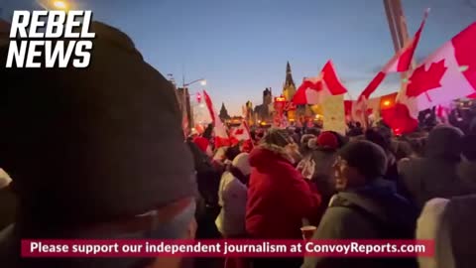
Is the black winter hat located at column 365, row 158 or is the fur-trimmed hood located at column 269, row 155 the farther one from the camera?
Looking at the black winter hat located at column 365, row 158 and the fur-trimmed hood located at column 269, row 155, the one further back is the fur-trimmed hood.

Please identify which of the red jacket located at column 277, row 197 and the surface at column 386, row 228 is nearest the camera.
Of the red jacket located at column 277, row 197 and the surface at column 386, row 228, the one in front from the camera's view is the surface at column 386, row 228.

From where this photo was taken, how far away is the surface at column 143, row 104?
From the viewpoint of this photo, the surface at column 143, row 104 is 2.27 metres away.

Distance, the fur-trimmed hood located at column 269, row 155 to the black winter hat located at column 365, row 158?
Between the fur-trimmed hood located at column 269, row 155 and the black winter hat located at column 365, row 158, the distance is 1.12 metres.

Checking: how far is the surface at column 152, row 192 from my camera right now?
The surface at column 152, row 192 sits 2.30 metres from the camera.

